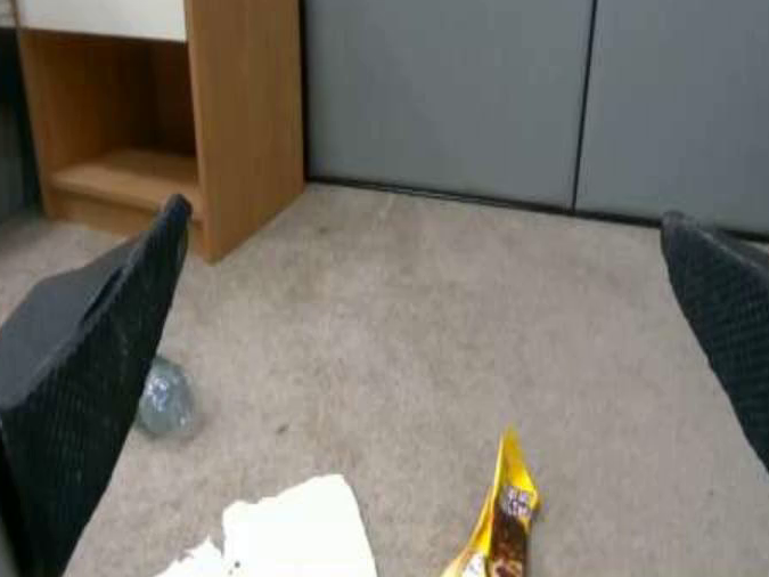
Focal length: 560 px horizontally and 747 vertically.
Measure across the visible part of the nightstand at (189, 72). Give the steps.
Physical span ≈ 48.6 cm
Opposite edges: (24, 78), (299, 69)
Apparent span = √((299 - 24)² + (78 - 69)²) = 275 px
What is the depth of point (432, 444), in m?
0.60
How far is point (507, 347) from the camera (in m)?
0.75
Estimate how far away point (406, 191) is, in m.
1.19
